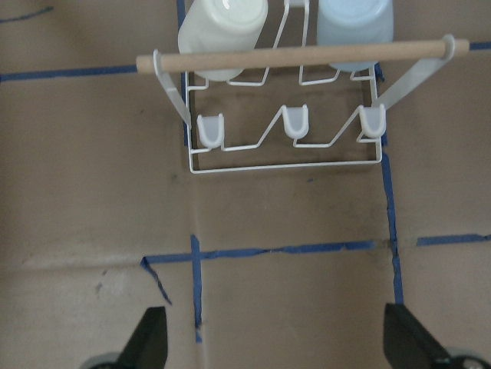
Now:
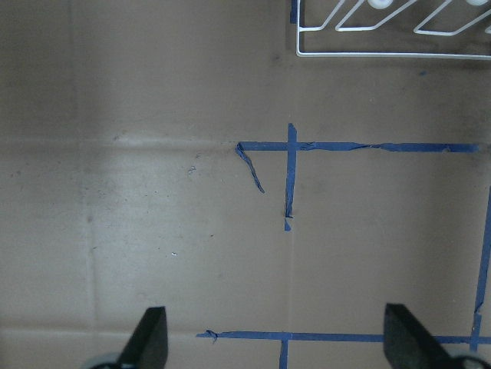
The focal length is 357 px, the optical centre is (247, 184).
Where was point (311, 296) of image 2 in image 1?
out of view
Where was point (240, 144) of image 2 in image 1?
[145, 258]
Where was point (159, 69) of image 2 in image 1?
[66, 193]
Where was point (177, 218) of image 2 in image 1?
[86, 339]
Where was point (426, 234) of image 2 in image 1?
[338, 334]
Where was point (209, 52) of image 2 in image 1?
[112, 175]
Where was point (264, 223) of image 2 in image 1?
[174, 337]
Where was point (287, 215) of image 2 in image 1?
[197, 326]
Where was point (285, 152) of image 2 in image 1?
[190, 262]
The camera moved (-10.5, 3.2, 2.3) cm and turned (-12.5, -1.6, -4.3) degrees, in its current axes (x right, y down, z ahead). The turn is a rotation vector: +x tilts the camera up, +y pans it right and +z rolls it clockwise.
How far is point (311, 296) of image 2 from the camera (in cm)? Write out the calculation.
In image 1: out of view, so can't triangulate
Depth: about 44.7 cm
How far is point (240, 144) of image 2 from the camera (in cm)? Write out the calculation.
In image 1: (145, 258)
Lens distortion: small
Corrected for the turn = (145, 258) rotated by (12.5, 1.6, 4.3) degrees = (155, 172)
Disparity in x = 155 - 240 = -85 px
Pixels from centre = 155 - 247 = -92 px
Depth = (focal length * move right - pixels from centre * move ahead) / disparity = (357 * (-10.5) - (-92) * 2.3) / (-85) = (-3748.5 - (-211.6)) / (-85) = -3536.9 / (-85) = 41.6 cm
